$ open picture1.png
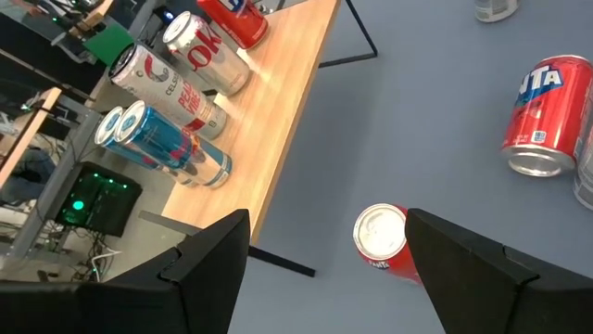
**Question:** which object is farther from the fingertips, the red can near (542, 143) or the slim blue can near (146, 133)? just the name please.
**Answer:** red can

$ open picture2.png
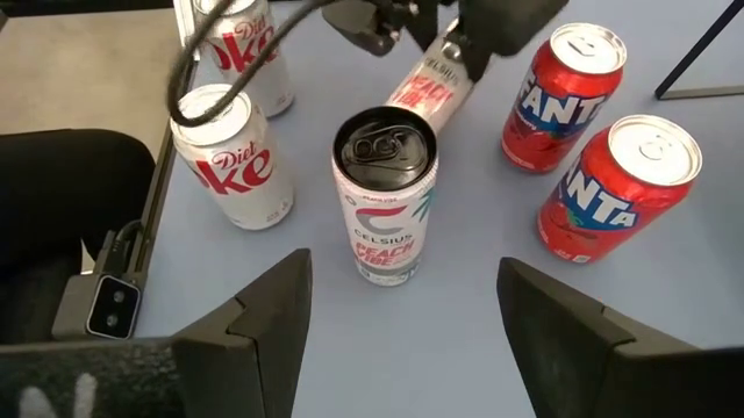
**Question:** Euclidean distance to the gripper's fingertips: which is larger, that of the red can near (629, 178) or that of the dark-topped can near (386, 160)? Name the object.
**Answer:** red can

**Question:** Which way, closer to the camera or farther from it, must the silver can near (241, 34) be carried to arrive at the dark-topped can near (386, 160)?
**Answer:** closer

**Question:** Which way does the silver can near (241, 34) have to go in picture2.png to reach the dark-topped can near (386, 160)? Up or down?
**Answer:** down

